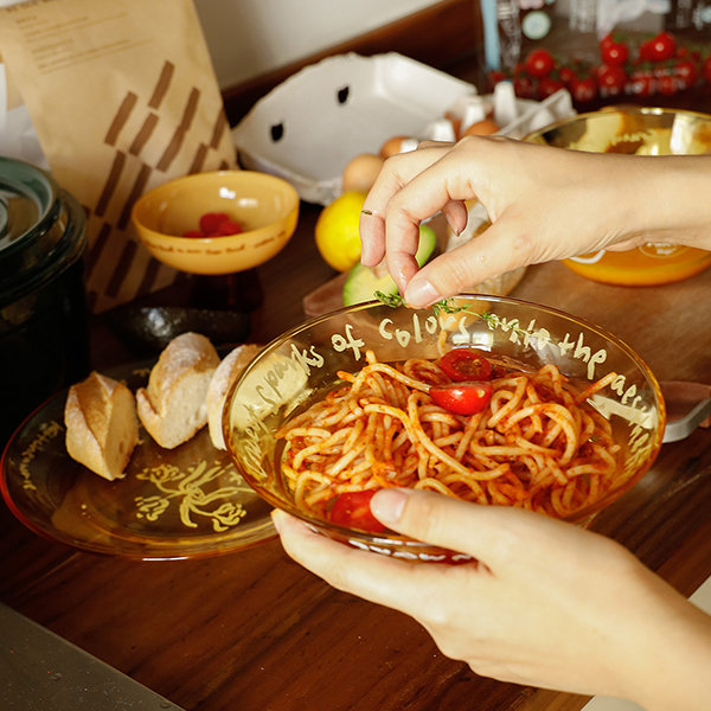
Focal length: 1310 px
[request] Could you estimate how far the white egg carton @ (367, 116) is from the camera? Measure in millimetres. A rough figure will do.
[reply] 1087 mm
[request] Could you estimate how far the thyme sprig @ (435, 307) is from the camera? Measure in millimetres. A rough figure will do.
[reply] 693 mm
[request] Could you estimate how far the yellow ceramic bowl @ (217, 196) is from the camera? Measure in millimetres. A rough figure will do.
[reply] 897 mm
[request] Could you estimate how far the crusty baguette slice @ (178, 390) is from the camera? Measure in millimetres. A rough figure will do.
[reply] 740 mm
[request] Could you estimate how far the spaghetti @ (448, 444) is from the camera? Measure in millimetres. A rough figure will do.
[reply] 642 mm
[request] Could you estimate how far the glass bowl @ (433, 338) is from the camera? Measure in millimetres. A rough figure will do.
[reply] 711 mm
